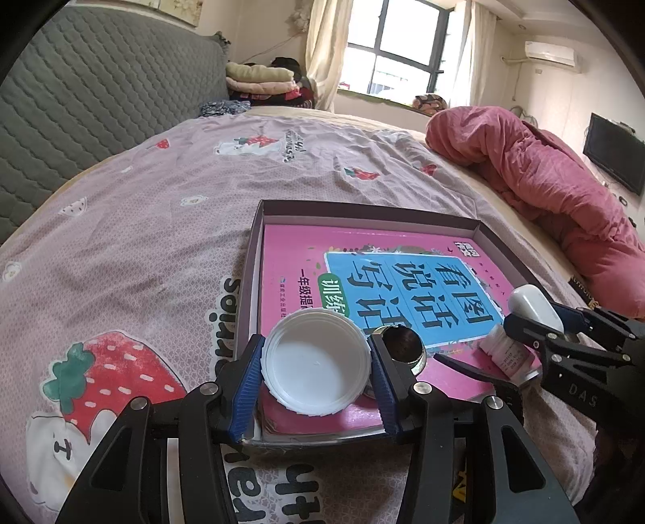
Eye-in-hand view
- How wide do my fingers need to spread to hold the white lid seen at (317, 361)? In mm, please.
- 48 mm
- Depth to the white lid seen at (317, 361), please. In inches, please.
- 4.3 in
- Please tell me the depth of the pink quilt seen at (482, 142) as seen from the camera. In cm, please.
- 63.9 cm
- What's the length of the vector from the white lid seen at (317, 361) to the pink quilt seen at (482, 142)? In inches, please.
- 36.8 in
